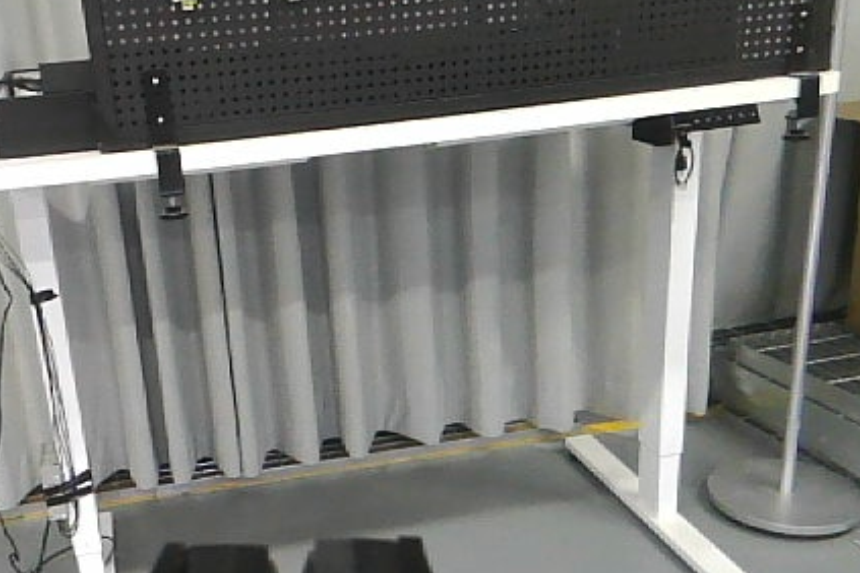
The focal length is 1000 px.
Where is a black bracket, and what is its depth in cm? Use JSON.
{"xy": [161, 124], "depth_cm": 121.4}
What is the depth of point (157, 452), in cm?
211.1
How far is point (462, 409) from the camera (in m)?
2.239
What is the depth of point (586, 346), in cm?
222.6
